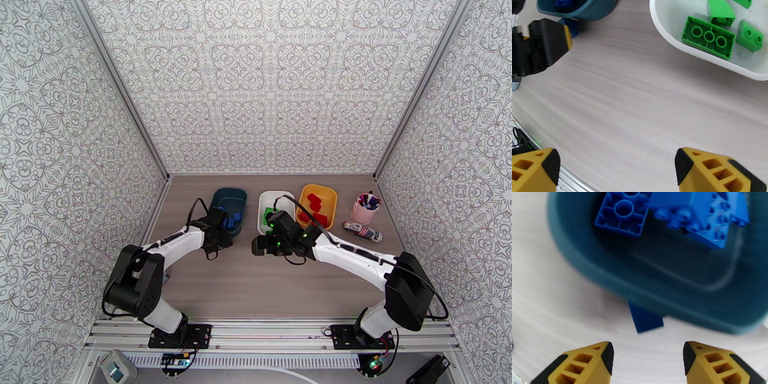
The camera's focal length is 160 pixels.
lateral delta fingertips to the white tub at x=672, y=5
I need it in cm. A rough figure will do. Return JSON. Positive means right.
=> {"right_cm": 7}
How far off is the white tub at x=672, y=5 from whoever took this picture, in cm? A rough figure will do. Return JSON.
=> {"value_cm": 18}
